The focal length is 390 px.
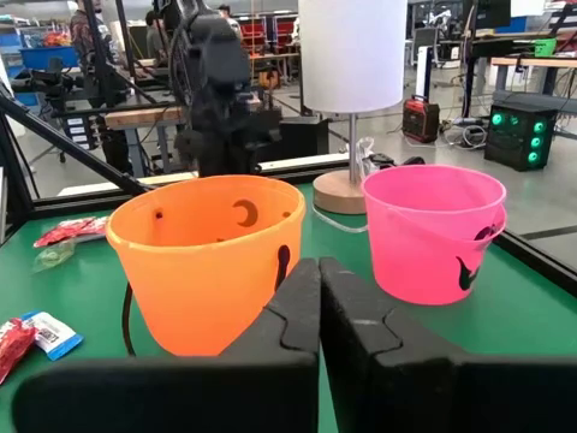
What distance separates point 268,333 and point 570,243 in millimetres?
2568

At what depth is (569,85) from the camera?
344.9 cm

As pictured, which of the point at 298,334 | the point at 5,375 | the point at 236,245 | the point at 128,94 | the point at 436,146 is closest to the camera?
the point at 298,334

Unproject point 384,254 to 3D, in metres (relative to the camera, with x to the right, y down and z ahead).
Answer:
(0.102, 0.040, 0.422)

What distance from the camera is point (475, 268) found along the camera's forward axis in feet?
1.324

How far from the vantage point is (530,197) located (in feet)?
8.994

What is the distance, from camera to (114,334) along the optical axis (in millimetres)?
405

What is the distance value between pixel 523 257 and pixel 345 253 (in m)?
0.217

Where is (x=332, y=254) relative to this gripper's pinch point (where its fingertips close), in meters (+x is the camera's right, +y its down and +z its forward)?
(0.052, 0.034, 0.423)

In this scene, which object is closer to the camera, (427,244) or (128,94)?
(427,244)

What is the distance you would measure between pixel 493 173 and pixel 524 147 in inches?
12.37

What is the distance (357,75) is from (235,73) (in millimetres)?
176

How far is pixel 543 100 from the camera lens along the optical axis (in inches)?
127.36

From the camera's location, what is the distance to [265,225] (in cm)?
43.3

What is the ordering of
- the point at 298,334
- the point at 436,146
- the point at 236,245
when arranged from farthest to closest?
the point at 436,146, the point at 236,245, the point at 298,334

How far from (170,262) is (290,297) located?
8.72 inches

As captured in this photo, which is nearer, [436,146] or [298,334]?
[298,334]

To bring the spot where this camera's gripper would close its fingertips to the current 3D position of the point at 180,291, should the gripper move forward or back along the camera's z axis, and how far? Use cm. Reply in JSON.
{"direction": "forward", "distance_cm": 18.9}

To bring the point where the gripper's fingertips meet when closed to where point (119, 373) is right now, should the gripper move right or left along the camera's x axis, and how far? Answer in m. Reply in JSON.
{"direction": "left", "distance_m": 0.022}

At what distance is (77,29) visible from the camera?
77.64 inches

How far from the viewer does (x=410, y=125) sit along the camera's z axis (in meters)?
4.180

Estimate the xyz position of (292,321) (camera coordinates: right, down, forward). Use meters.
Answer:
(0.001, 0.018, 0.069)

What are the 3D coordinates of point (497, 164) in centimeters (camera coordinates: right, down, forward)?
(180.4, -45.3, 341.3)

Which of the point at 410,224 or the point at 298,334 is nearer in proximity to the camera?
the point at 298,334

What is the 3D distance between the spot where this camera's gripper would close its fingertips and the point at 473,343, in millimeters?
320

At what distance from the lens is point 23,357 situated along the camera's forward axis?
1.239 feet

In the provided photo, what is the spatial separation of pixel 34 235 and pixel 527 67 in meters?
4.073
